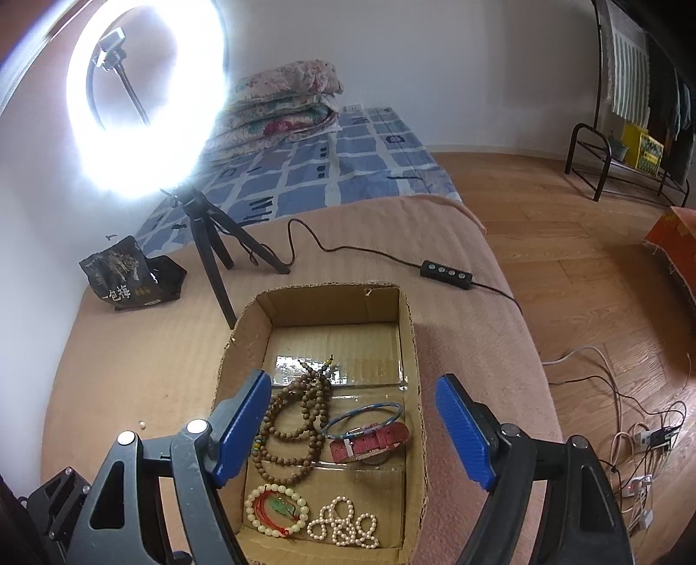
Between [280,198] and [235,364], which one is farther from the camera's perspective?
[280,198]

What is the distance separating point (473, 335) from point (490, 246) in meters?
0.67

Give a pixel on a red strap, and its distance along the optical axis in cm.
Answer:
[370, 441], 17.5 cm

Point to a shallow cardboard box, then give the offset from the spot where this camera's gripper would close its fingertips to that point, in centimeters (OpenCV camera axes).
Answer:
(411, 348), offset (5.2, 0.4, 9.6)

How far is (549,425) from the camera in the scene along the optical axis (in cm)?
20.2

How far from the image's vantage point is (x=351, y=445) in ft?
0.58

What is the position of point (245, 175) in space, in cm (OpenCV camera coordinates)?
(-33.5, -40.5, 74.1)

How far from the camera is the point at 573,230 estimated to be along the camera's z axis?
801 millimetres

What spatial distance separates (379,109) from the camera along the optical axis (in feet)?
3.55

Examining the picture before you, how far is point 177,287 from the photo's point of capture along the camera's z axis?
1.350 ft

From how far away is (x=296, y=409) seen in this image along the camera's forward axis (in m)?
0.25

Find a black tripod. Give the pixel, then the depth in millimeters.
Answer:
(208, 243), 297 millimeters

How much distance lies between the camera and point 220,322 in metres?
0.36

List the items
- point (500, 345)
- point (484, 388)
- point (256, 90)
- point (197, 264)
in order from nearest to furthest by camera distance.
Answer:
point (484, 388)
point (500, 345)
point (197, 264)
point (256, 90)

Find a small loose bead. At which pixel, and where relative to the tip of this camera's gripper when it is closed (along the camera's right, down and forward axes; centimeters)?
[142,423], offset (-29.2, 13.3, 13.0)

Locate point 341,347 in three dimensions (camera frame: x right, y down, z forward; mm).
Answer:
(-10, 50, 291)

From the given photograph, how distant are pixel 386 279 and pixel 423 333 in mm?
95

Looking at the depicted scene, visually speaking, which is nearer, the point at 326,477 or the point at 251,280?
the point at 326,477

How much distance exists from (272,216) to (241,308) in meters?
0.25

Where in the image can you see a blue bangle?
(363,419)

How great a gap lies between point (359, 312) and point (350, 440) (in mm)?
146

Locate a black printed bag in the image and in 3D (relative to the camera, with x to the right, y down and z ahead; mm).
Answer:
[126,273], at (-405, -51, 356)

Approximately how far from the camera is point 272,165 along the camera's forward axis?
2.463 feet
